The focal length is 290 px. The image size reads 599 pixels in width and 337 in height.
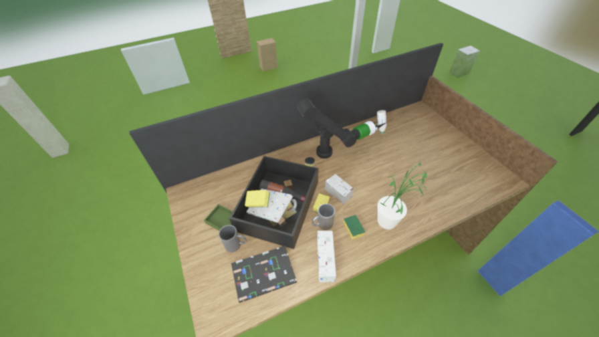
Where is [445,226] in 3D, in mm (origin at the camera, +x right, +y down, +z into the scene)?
(688, 272, 1363)

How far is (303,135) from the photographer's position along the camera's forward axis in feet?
5.68

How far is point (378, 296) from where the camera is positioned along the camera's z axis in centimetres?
192.9

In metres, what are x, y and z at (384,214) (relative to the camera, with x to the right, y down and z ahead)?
(0.377, 0.205, 1.279)

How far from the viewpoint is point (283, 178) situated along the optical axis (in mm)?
1574

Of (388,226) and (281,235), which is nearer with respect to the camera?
(281,235)

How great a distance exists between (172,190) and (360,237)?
1.00 meters

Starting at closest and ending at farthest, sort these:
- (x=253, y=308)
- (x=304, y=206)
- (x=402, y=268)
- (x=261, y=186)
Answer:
(x=253, y=308) < (x=304, y=206) < (x=261, y=186) < (x=402, y=268)

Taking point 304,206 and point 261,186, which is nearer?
point 304,206

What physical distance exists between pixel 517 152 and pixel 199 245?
1662 millimetres

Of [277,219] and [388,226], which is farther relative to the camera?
[388,226]

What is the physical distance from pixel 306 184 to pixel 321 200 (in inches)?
5.89

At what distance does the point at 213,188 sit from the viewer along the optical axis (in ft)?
5.08

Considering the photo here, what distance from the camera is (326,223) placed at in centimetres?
131.9

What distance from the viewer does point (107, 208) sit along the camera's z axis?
2.45 metres

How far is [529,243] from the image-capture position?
5.186 feet

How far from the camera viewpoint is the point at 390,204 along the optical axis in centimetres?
131.6

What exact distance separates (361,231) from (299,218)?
0.30 metres

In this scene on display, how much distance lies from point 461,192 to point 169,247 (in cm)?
201.6

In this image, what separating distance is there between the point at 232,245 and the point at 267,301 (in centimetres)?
27.3

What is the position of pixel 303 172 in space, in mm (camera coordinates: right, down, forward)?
(23, 19, 1510)

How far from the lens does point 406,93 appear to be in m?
1.88

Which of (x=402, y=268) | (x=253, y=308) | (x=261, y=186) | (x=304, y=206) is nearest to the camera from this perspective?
(x=253, y=308)
